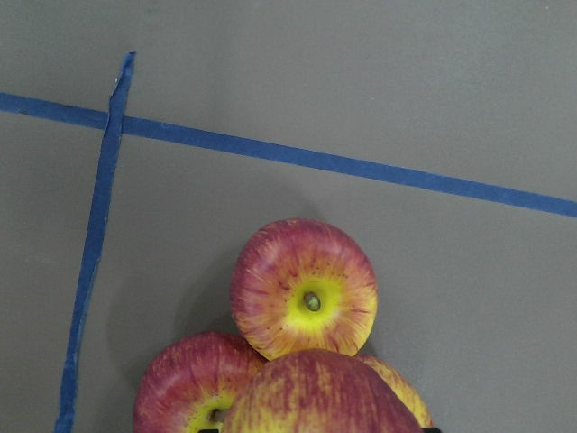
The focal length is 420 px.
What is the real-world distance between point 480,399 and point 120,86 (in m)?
0.279

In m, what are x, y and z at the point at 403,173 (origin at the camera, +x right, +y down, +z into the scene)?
(0.068, -0.026, 0.246)

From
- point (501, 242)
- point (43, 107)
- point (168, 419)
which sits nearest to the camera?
point (168, 419)

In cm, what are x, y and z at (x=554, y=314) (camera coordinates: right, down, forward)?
(16.5, 6.0, 25.9)

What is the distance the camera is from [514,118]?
25.3 cm

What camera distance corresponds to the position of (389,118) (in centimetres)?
24.4

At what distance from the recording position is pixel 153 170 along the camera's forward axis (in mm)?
232

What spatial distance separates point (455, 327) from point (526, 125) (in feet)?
0.425

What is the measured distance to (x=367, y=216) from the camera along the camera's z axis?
0.803 ft

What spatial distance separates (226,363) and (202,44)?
0.169 metres

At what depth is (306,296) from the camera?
0.187 metres

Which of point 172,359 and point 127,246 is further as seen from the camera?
point 127,246

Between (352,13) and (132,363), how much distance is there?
0.768 feet

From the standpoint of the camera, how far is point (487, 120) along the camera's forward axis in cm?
25.1

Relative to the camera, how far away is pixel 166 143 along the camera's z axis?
9.12 inches

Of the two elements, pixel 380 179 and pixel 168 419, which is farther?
pixel 380 179

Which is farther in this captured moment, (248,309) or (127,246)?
(127,246)

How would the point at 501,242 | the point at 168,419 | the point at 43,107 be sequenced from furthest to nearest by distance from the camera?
1. the point at 501,242
2. the point at 43,107
3. the point at 168,419

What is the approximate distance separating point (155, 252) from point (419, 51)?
19.1cm

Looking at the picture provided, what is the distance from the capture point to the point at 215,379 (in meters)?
0.188

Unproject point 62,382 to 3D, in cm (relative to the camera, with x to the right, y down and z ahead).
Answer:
(-12.4, 9.0, 22.9)

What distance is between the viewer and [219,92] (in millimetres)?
234

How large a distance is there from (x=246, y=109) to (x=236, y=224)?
0.213ft
